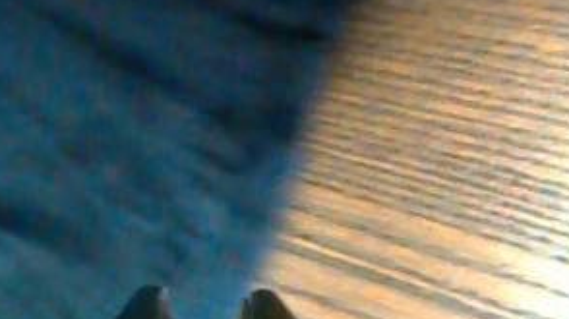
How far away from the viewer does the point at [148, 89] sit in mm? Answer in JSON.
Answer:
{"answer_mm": 116}
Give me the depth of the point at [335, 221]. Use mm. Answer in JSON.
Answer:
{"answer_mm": 124}
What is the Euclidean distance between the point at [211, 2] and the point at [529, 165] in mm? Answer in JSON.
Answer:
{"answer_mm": 57}
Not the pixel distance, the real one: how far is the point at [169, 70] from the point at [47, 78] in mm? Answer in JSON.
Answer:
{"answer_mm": 28}
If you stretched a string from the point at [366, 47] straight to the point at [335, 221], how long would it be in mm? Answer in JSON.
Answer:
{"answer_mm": 36}
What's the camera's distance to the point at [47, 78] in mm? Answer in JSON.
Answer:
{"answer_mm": 122}
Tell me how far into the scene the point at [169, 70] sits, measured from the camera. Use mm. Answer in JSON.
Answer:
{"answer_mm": 113}
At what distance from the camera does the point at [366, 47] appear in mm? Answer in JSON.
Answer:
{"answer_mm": 104}
